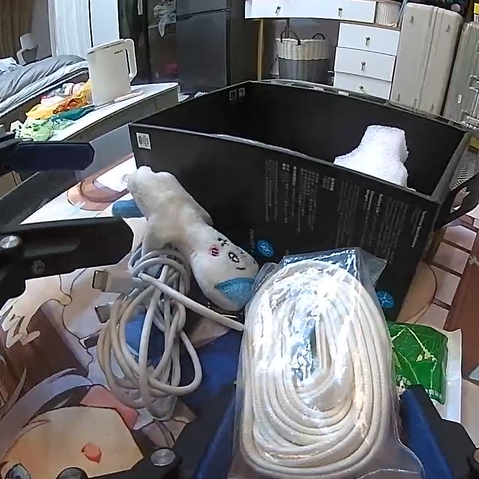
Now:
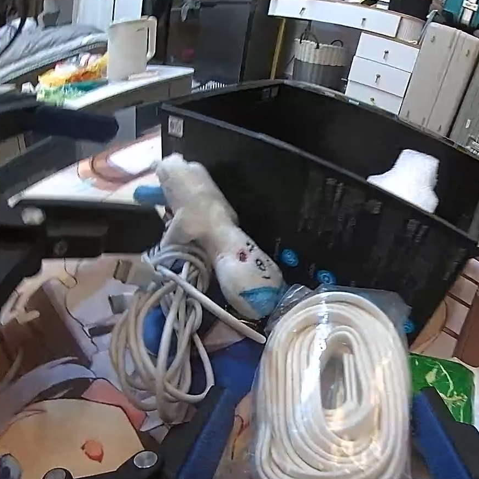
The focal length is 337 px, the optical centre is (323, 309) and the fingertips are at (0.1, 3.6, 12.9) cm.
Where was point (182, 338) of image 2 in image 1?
[168, 337]
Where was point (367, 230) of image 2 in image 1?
[331, 209]
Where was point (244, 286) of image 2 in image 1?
[218, 279]
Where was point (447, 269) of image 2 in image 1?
[414, 236]
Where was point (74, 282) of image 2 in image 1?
[69, 300]
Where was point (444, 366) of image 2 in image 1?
[415, 331]
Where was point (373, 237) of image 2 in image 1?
[334, 215]
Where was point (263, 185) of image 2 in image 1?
[234, 183]
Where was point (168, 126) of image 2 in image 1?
[137, 141]
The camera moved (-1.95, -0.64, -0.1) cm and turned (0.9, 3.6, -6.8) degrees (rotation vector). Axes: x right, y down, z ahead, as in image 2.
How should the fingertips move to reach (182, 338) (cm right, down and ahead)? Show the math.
In image 1: (168, 337)
Lens distortion: too large to triangulate
Estimated depth ≈ 11.9 cm
Right of the camera ≈ -5.4 cm
Down from the camera ≈ 1.1 cm
From the fingertips = (right, down, depth) − fingertips = (-5.4, 1.1, 11.9) − (0.1, 3.6, 12.9) = (-5.5, -2.5, -1.0) cm
If I closed now, would that point be between the fingertips? no
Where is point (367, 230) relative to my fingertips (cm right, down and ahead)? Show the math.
In image 1: (331, 209)
Lens distortion: small
Without the rotation = (331, 209) rotated by (-0.9, -3.6, 6.8) degrees = (321, 215)
Disparity in x = 321 − 367 = -46 px
Pixels from centre = 321 − 323 = -2 px
Depth = (focal length × move right − pixels from centre × move ahead) ÷ disparity = (337 × (-1.95) − (-2) × (-0.1)) ÷ (-46) = (-657.15 − 0.2) ÷ (-46) = -657.35 ÷ (-46) = 14.3 cm
Right of the camera = (x − centre x) × depth ÷ focal length = (367 − 323) × 14.3 ÷ 337 = 1.9 cm
Down from the camera = (y − centre y) × depth ÷ focal length = (230 − 309) × 14.3 ÷ 337 = -3.4 cm
From the fingertips = (right, down, depth) − fingertips = (1.9, -3.4, 14.3) − (0.1, 3.6, 12.9) = (1.8, -7.0, 1.4) cm
If I closed now, would that point be between the fingertips? no
